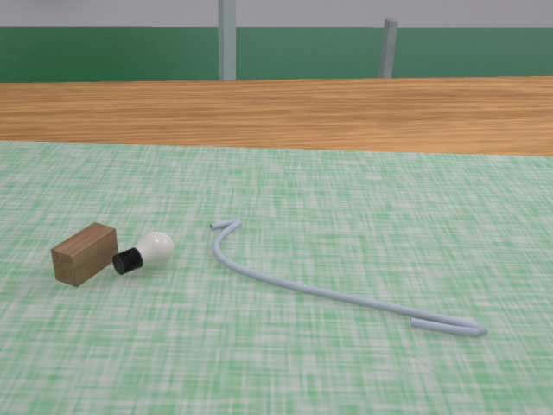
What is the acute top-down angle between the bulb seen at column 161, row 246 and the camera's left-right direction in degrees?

44

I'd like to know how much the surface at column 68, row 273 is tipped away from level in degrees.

90

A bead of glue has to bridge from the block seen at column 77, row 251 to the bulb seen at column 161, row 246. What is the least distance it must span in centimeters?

1.1

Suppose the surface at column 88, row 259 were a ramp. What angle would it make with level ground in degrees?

90

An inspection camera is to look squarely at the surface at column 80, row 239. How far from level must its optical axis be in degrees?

90

